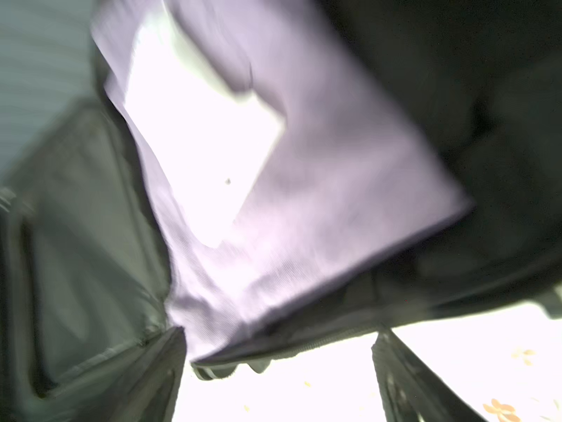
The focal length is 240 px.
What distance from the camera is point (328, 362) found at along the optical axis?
10.46 inches

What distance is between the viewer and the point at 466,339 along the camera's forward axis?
18.1 cm

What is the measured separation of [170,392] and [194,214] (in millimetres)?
119

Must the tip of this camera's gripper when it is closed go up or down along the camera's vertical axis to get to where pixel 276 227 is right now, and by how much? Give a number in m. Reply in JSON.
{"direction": "up", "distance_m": 0.039}

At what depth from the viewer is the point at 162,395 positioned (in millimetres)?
76

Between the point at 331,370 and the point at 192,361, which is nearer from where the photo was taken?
the point at 192,361

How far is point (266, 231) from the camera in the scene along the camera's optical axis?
5.95 inches

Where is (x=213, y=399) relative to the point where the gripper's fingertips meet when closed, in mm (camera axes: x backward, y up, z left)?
(-346, -277, 124)

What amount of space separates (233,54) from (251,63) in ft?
0.048

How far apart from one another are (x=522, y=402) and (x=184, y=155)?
287 millimetres

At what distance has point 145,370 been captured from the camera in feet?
0.231

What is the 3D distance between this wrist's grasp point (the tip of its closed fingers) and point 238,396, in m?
0.378

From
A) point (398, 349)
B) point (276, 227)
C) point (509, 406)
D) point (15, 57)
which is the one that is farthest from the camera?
point (15, 57)

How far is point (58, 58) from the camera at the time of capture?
1.332ft

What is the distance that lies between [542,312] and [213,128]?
0.238 m

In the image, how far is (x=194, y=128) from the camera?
163mm

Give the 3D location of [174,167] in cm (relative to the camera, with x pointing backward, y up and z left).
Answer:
(-18.5, 3.2, 8.4)

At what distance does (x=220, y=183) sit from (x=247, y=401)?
0.363m

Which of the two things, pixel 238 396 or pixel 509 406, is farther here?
pixel 238 396

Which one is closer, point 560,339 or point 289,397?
point 560,339

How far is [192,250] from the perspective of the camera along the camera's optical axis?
19.7cm

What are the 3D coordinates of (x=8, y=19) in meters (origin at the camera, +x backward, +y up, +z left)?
(-0.333, 0.260, 0.394)

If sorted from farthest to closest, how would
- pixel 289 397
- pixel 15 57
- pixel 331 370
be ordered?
1. pixel 15 57
2. pixel 289 397
3. pixel 331 370

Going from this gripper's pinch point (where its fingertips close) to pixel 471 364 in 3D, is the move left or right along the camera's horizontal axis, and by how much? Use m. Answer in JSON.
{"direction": "right", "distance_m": 0.146}

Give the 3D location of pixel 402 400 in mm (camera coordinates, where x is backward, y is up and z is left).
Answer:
(-82, -60, -41)

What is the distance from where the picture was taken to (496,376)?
17.3 centimetres

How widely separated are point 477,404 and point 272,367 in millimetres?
224
